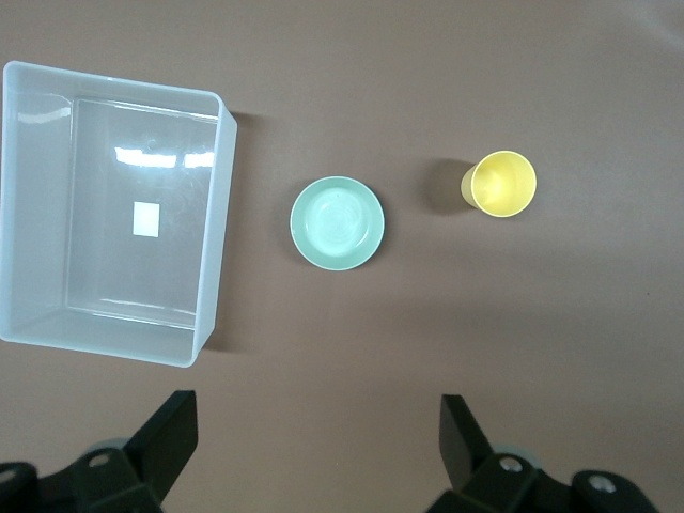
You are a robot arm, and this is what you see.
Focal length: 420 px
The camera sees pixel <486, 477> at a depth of 10.0 cm.
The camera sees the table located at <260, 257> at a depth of 57.8 cm.
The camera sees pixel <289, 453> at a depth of 62.0 cm.
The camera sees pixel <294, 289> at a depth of 58.5 cm.
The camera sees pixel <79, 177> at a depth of 56.3 cm.
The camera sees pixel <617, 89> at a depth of 54.5 cm.
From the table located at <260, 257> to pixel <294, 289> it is 6.5 cm.
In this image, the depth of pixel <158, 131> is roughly 55.4 cm.
